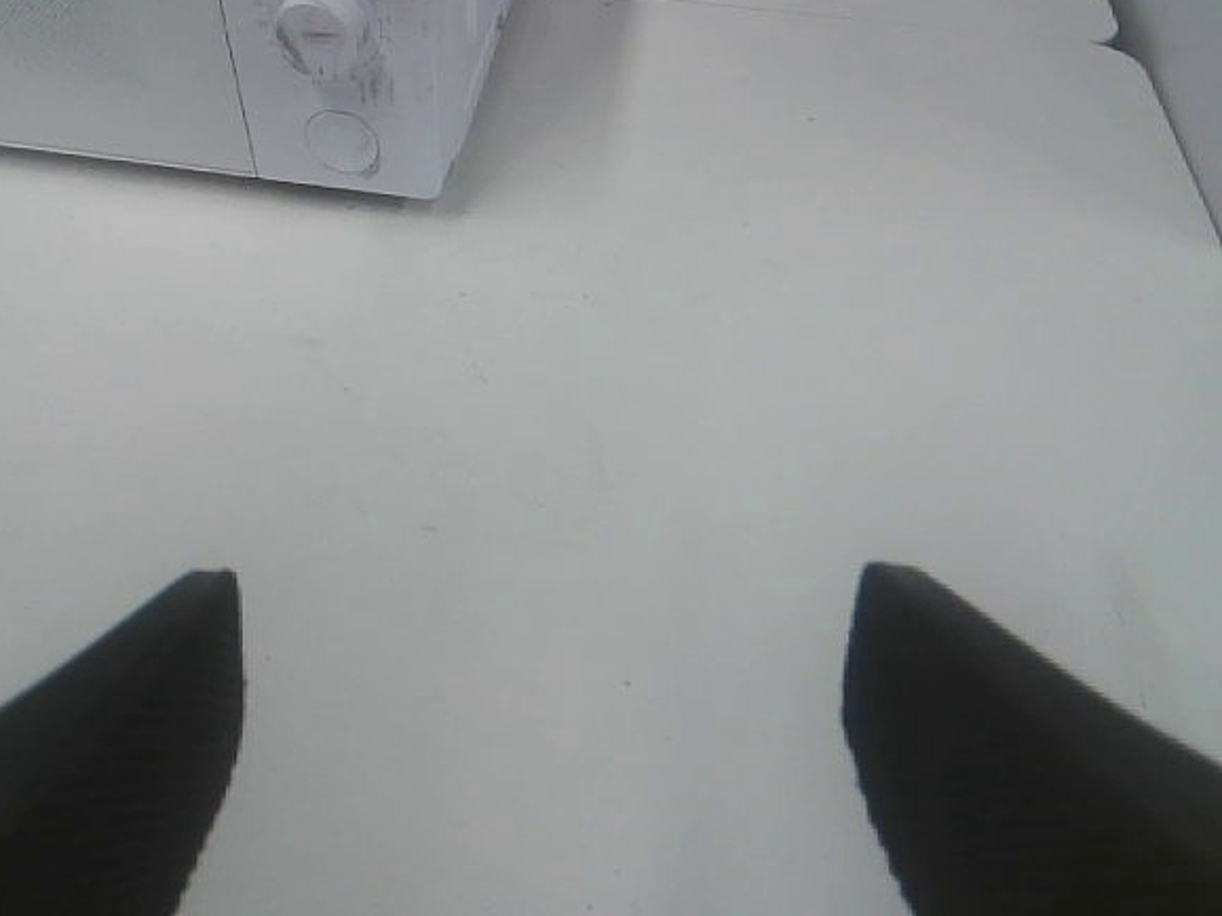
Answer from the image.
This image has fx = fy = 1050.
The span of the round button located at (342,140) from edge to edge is 3.4cm.
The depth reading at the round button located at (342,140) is 50.1cm.
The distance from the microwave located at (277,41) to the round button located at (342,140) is 6.4cm.
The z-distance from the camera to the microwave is 44.6cm.
